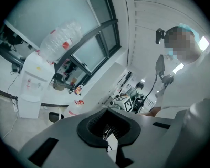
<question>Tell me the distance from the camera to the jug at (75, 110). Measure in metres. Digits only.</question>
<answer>0.88</answer>
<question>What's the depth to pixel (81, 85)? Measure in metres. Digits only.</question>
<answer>1.36</answer>
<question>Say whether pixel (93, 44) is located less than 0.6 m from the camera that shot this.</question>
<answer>No.</answer>
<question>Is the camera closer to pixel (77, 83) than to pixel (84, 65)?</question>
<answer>No.</answer>
